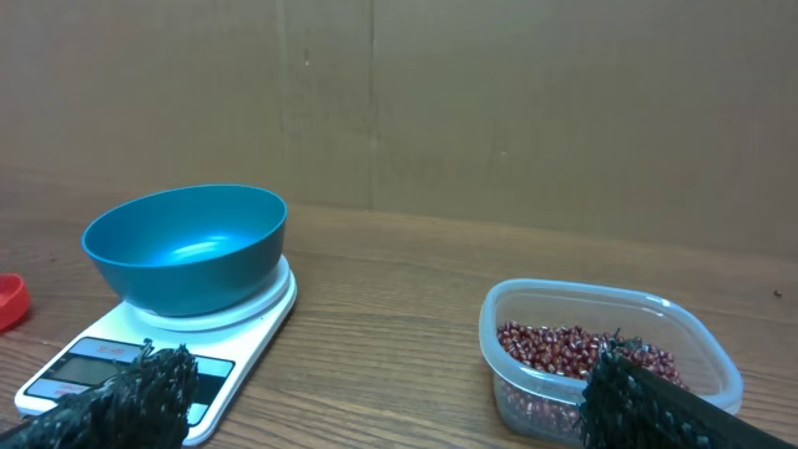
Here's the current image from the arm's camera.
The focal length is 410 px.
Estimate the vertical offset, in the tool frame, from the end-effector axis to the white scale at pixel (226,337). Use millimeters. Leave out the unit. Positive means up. -158
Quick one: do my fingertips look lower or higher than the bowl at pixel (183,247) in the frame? lower
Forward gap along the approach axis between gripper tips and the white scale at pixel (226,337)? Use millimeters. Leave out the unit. 196
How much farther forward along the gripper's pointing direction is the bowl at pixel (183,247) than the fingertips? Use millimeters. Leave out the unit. 302
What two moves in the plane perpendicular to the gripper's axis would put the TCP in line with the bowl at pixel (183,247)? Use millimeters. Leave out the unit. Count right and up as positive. (-225, -129)
